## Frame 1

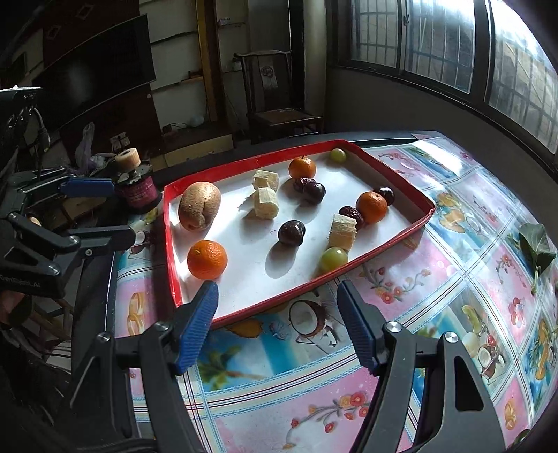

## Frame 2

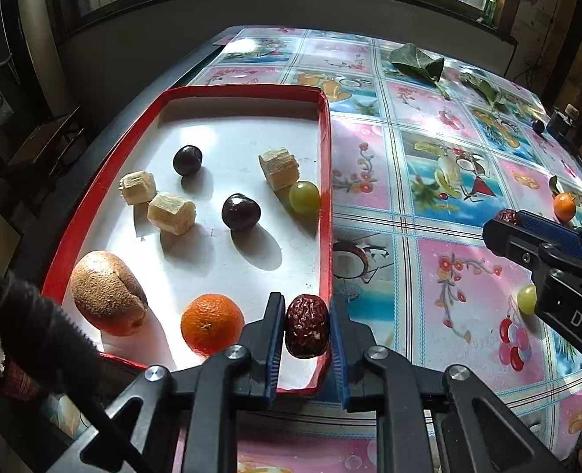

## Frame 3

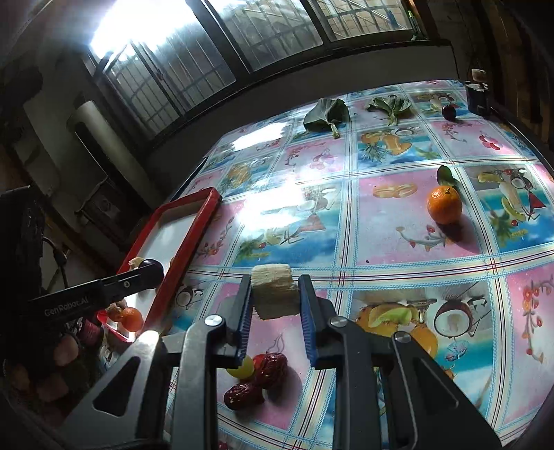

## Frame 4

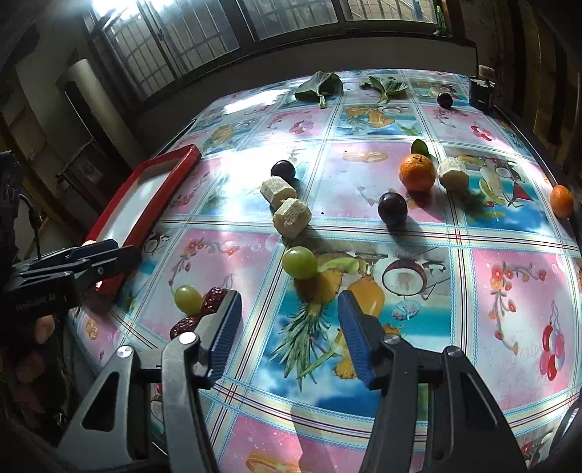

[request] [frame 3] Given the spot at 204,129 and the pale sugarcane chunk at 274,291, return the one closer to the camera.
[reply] pale sugarcane chunk at 274,291
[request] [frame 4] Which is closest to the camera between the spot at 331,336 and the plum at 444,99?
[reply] spot at 331,336
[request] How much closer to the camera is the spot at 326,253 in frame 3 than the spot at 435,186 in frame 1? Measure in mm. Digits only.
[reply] 87
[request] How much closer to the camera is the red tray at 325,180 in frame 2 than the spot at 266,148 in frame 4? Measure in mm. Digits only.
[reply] 111
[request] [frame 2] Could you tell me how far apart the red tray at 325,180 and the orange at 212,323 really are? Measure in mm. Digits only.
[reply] 131
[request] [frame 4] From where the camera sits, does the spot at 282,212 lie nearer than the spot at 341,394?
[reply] No.
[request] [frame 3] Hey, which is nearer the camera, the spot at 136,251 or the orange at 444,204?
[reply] orange at 444,204
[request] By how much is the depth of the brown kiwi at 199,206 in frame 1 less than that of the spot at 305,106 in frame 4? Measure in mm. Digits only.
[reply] 177
